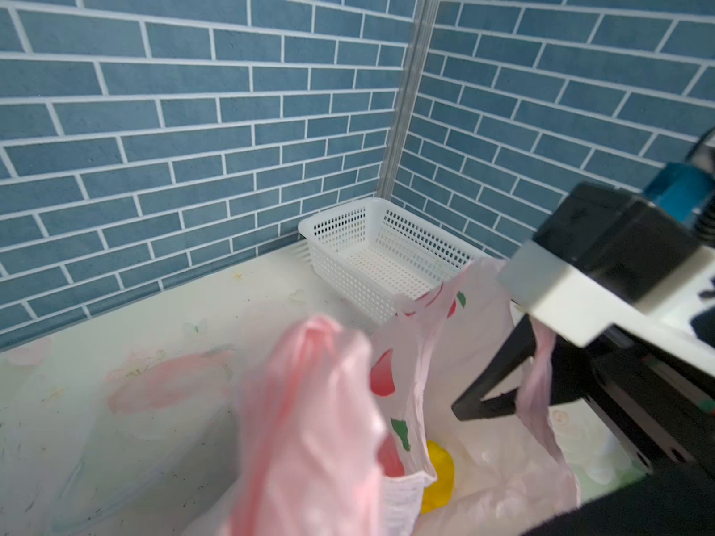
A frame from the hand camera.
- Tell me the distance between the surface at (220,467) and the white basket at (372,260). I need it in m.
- 0.501 m
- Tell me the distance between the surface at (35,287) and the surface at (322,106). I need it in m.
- 0.597 m
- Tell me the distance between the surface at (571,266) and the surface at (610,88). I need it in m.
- 0.649 m
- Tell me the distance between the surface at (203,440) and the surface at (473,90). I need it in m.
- 0.814 m
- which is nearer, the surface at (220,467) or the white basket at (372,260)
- The surface at (220,467)
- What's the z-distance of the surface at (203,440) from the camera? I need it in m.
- 0.356 m
